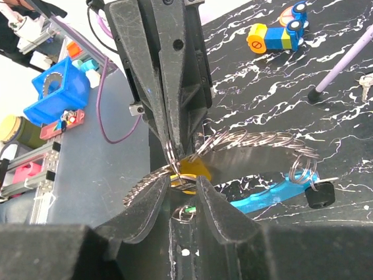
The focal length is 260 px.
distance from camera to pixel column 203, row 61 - 218mm.
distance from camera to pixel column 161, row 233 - 97mm.
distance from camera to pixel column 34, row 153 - 927mm.
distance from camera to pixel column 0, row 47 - 1498mm.
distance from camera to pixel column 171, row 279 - 500mm.
